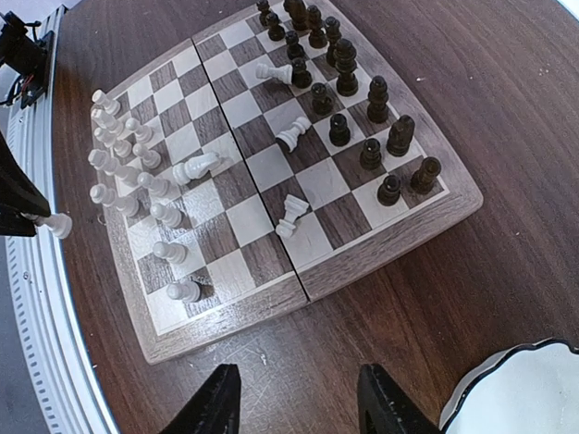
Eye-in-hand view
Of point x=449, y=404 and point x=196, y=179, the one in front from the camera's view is point x=449, y=404.
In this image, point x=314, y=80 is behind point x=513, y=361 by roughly 0.094 meters.
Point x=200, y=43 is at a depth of 0.282 meters.
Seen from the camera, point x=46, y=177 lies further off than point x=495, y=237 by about 0.118 meters.
